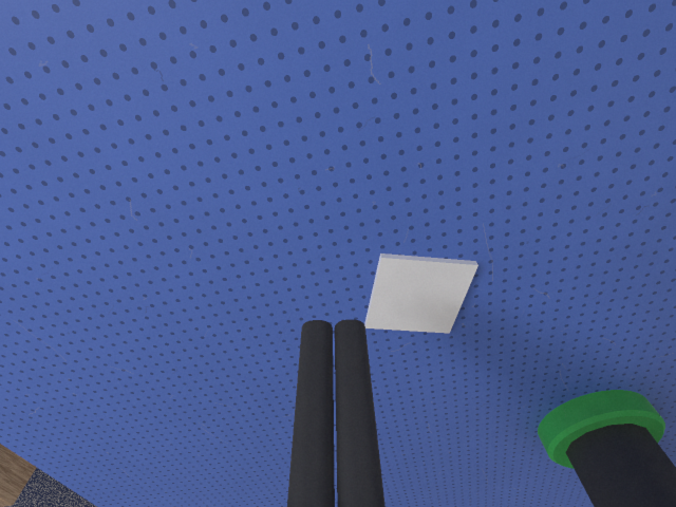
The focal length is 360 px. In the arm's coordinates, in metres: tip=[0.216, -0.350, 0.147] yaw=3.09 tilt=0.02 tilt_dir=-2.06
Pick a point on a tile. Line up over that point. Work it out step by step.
Tile: at (418, 293)
Spot straight below the gripper: (331, 249)
Offset right in the image ≈ 0.052 m
Offset up in the image ≈ -0.029 m
Image right, in the arm's axes = (cos(yaw), sin(yaw)) = (cos(3.09), sin(3.09)) = (-0.999, 0.052)
Image up, in the arm's axes = (-sin(yaw), cos(yaw)) = (-0.052, -0.999)
Move = offset right × image right + offset up × image up = 0.052 × (-0.999, 0.052) + (-0.029) × (-0.052, -0.999) = (-0.050, 0.032) m
Goal = tip + move = (0.216, -0.350) + (-0.050, 0.032) = (0.166, -0.318) m
Length of the move = √((-0.050)² + 0.032²) = 0.059 m
Lined up before the move (within 0.02 m)? 0.059 ≥ 0.02, so no
